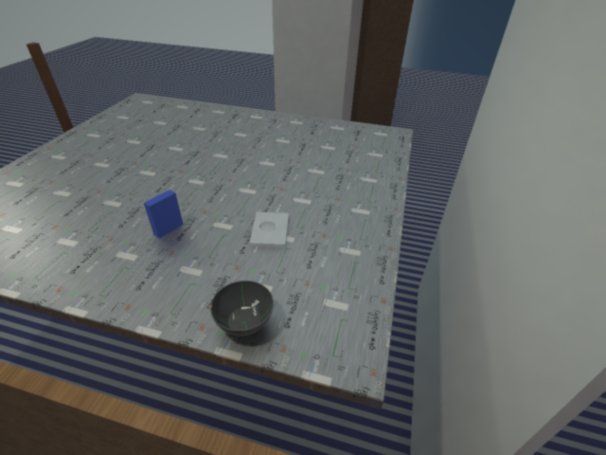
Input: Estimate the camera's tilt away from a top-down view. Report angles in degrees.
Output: 50°
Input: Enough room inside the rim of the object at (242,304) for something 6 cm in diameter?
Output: yep
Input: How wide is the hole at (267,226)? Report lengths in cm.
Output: 4 cm
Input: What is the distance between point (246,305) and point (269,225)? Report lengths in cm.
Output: 25 cm
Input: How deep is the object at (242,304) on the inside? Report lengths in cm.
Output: 5 cm
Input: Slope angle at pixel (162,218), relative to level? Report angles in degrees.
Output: 90°
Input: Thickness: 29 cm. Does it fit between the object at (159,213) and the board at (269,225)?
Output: nope
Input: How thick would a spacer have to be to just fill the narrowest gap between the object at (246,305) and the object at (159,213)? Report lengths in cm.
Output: 27 cm
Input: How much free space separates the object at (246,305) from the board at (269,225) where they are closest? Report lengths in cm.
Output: 16 cm
